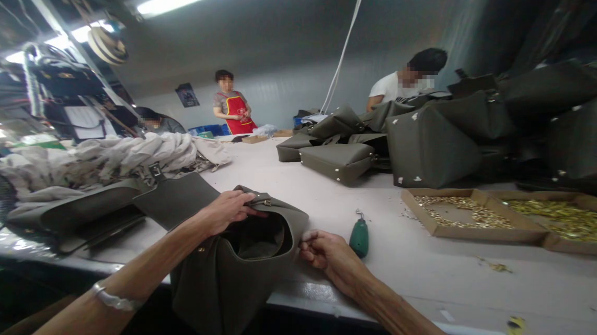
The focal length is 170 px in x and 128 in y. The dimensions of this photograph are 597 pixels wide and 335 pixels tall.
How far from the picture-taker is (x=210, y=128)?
13.343 ft

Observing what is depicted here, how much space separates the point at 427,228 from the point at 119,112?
1502 mm

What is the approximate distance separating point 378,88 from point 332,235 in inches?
66.48

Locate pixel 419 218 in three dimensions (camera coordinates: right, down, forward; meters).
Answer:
(0.266, 0.150, 0.398)

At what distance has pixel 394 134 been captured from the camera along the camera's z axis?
53.0 cm

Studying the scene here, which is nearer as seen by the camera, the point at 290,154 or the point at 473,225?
the point at 473,225

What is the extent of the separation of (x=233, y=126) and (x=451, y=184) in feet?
6.606

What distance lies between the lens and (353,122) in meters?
0.763

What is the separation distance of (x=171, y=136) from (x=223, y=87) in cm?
166.5

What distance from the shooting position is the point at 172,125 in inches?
77.28

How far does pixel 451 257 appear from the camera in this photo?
0.991ft

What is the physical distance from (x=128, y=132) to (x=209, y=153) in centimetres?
63.0

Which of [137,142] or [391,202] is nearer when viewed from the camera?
[391,202]

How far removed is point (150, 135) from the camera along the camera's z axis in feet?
2.099

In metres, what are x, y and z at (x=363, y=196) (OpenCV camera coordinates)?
(0.181, 0.111, 0.490)

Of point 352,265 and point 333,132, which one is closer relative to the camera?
point 352,265

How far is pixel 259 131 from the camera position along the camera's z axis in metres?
1.452

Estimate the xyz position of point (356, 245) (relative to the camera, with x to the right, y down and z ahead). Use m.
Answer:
(0.100, 0.182, 0.301)

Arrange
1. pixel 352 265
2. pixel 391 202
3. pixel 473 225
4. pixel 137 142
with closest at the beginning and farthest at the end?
pixel 352 265, pixel 473 225, pixel 391 202, pixel 137 142

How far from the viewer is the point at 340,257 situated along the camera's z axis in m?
0.242

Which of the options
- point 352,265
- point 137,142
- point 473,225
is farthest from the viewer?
point 137,142

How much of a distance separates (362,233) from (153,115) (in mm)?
2411

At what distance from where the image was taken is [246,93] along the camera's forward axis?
12.218 feet
